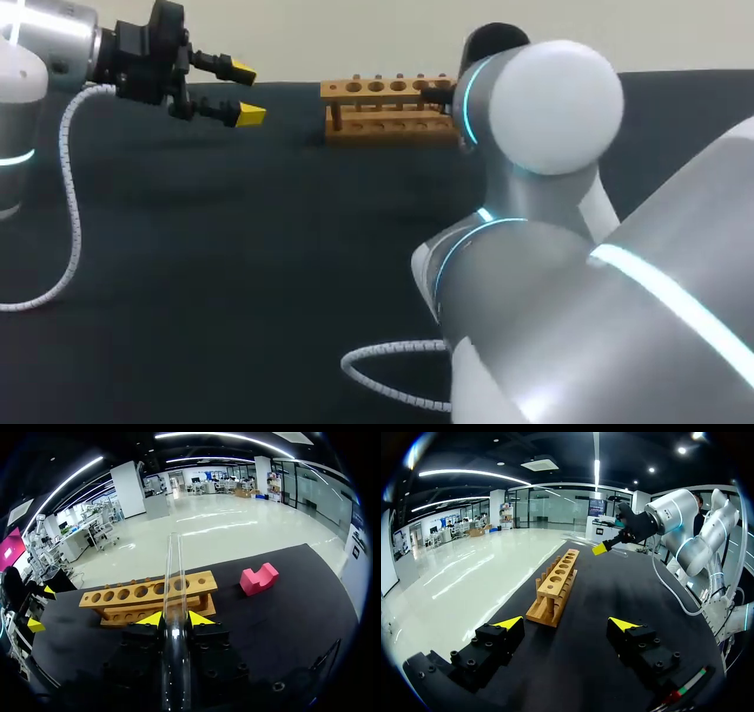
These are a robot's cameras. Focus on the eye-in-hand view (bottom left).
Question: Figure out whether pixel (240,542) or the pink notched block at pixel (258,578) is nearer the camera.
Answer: the pink notched block at pixel (258,578)

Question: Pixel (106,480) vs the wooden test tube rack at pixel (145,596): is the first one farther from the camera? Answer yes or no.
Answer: yes

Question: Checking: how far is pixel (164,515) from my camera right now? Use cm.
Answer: 352.6 cm

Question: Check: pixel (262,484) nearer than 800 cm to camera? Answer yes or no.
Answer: yes

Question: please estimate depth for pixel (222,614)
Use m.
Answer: 0.203 m

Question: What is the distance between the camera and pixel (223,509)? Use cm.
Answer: 329.6 cm

